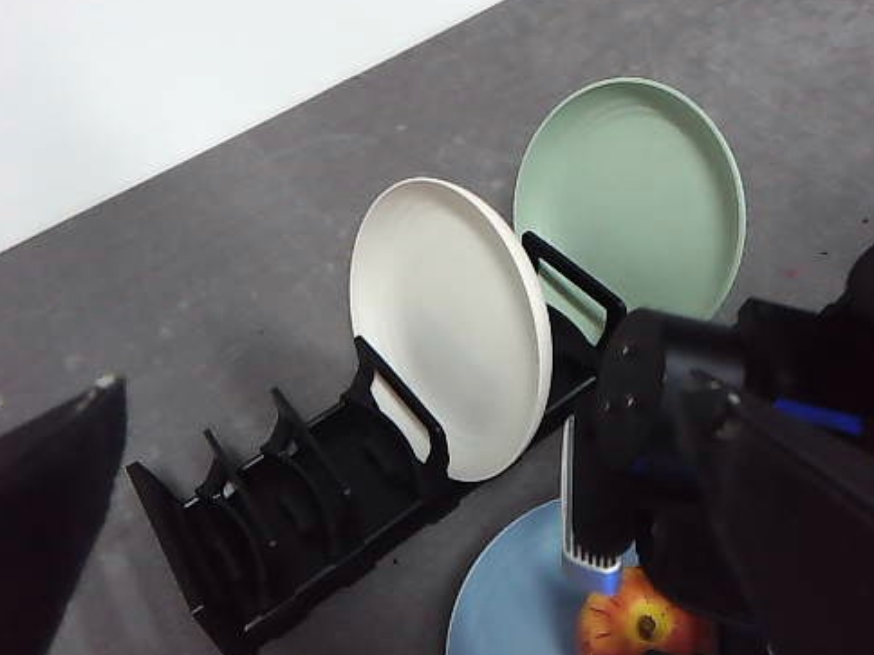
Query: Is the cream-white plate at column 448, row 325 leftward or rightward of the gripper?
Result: Right
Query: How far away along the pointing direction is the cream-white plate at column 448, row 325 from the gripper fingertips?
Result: 39.2 centimetres
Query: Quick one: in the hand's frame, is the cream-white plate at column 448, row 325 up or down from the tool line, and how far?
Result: Down by 18.4 centimetres
